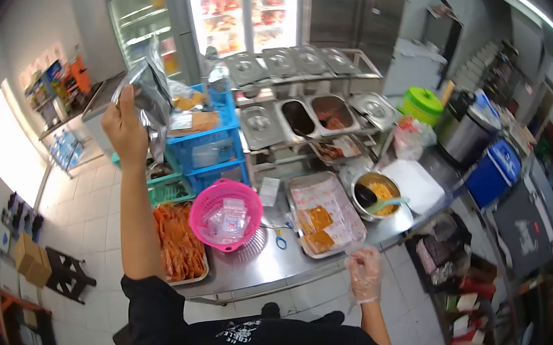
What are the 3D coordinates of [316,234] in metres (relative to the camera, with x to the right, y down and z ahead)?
(0.130, 0.203, 0.654)

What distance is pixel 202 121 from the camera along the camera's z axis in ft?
1.791

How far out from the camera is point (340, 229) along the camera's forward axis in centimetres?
67.4

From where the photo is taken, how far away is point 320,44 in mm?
1817

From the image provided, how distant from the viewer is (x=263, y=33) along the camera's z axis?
1784 mm

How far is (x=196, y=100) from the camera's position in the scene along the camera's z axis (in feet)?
2.001

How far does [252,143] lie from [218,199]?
24.5 centimetres

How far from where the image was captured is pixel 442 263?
3.677 ft

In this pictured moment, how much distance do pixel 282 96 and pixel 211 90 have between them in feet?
0.842

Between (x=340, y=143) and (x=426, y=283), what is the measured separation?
1410 mm

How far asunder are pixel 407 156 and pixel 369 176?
0.362 m

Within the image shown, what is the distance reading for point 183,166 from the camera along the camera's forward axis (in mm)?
618

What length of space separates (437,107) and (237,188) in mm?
1020

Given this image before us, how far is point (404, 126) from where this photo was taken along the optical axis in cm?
79.9

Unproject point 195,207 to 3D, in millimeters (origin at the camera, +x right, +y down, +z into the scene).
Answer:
(-250, 110, 608)

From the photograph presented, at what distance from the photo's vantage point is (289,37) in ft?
6.389

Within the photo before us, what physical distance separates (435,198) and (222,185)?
2.838ft

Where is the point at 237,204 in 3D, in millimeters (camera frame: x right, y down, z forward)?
(-137, 111, 710)
